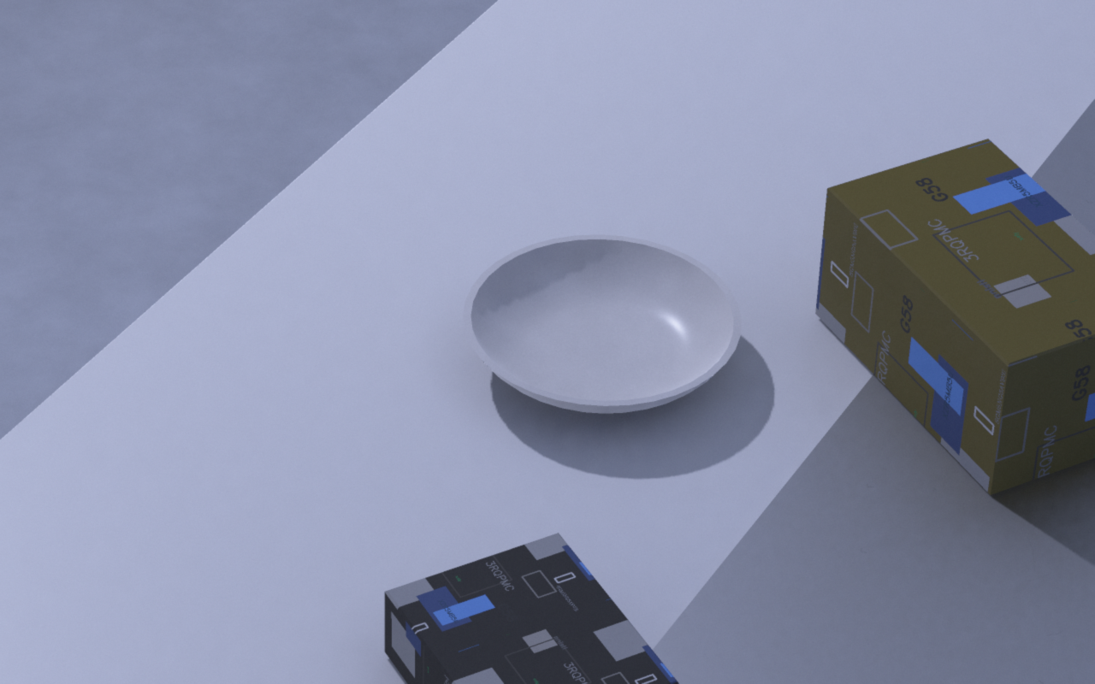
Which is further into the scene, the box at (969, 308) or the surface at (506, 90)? the surface at (506, 90)
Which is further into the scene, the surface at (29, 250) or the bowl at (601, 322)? the surface at (29, 250)
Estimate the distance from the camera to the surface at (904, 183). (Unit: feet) 4.3 ft
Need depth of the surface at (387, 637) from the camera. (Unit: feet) 3.9 ft
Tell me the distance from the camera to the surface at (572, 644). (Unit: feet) 3.8 ft
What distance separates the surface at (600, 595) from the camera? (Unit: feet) 3.9 ft
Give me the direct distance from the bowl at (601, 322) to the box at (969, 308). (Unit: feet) 0.5 ft
